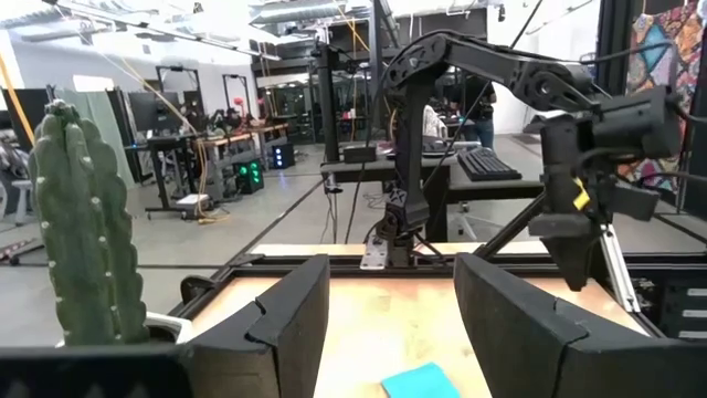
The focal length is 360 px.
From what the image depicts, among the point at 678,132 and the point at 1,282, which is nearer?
the point at 678,132

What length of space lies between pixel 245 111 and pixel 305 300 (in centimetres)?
605.7

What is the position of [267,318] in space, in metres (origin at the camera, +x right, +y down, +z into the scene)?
(-0.016, 0.022, 0.066)

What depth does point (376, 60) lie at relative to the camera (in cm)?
113.3

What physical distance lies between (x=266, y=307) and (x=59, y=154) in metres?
0.29

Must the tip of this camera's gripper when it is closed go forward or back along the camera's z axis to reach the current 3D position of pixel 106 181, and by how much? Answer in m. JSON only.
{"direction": "forward", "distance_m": 0.185}

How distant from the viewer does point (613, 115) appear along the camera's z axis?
0.38 metres

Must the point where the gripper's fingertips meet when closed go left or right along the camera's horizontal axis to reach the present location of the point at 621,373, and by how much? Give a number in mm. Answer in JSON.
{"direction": "right", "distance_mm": 25}

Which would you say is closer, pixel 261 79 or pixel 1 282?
pixel 1 282

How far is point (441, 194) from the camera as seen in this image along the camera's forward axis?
3.795 ft

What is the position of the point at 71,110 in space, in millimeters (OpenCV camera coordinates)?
(-225, -73, 279)

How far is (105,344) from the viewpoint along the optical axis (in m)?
0.31

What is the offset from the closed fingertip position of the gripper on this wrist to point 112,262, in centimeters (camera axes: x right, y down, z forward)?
(-21.6, 3.1, 18.9)

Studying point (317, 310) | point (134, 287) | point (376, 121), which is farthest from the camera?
point (376, 121)

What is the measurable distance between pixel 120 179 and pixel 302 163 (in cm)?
600.2

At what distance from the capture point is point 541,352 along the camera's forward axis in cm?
6.3

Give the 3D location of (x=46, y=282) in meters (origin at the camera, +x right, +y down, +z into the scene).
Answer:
(-2.518, 0.649, 2.877)

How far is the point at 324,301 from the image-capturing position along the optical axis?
0.09m

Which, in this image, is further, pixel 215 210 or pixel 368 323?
pixel 215 210

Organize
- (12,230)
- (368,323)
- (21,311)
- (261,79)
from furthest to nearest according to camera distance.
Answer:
(261,79)
(12,230)
(21,311)
(368,323)

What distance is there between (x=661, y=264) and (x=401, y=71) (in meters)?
0.60

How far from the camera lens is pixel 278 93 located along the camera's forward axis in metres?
5.81

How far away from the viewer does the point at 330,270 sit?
2.480ft

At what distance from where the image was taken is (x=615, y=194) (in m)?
0.40

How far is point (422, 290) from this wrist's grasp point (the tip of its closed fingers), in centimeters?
59.4

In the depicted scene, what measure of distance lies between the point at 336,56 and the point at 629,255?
1.03 meters

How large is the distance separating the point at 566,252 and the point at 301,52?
5.95 m
